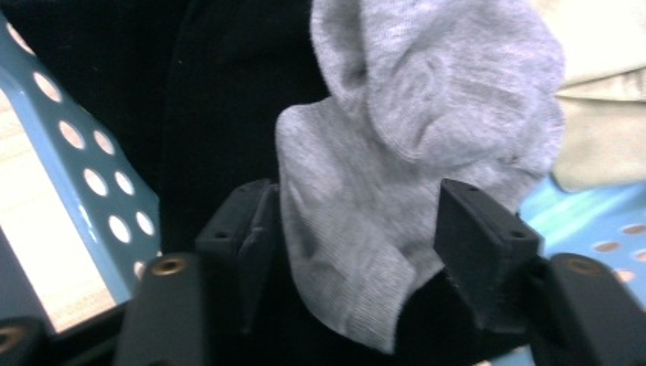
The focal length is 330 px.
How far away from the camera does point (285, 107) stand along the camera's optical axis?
5.00 inches

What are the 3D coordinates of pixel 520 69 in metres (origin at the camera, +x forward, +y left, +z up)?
(0.099, -0.059, 0.034)

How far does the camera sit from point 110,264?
0.270 ft

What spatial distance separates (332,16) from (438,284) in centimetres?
10.3

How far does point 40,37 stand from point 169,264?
0.077 meters

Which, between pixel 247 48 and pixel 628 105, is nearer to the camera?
pixel 247 48

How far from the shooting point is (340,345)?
0.409ft

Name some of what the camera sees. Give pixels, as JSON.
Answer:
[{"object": "grey sock", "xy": [412, 145]}]

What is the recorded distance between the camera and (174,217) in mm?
117

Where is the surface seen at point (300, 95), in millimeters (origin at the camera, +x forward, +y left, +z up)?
(128, 9, 34)

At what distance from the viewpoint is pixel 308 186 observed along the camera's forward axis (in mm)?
99

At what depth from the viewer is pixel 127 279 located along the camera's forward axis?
85 mm

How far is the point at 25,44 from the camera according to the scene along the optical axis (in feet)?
0.298

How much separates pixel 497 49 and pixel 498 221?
6.2 cm

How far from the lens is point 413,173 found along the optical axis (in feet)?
0.328

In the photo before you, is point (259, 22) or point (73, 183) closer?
point (73, 183)

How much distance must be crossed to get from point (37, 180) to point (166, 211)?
0.180ft

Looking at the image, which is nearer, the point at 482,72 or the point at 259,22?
the point at 482,72
